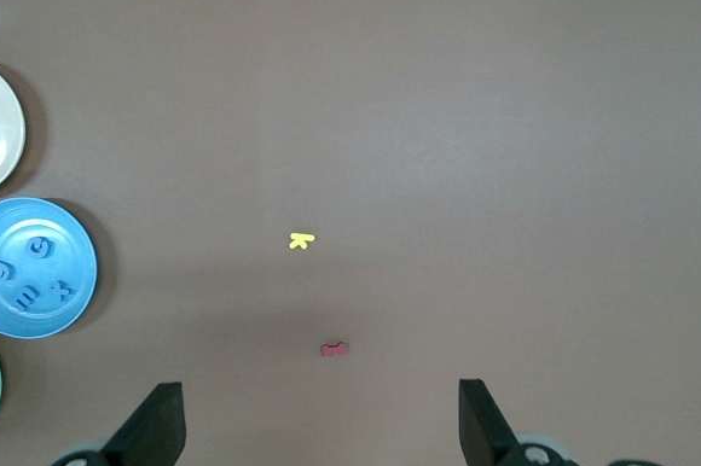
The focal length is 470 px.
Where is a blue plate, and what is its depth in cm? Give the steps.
Position in the image: (28, 252)
Edges: (29, 198), (29, 338)
Size in the image = 338 − 198 = 140 px
Physical size ≈ 19.6 cm
Depth = focal length × physical size ÷ size in the image = 470 × 19.6 ÷ 140 = 65.8 cm
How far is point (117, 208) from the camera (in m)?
0.662
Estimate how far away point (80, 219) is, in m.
0.664
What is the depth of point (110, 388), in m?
0.676
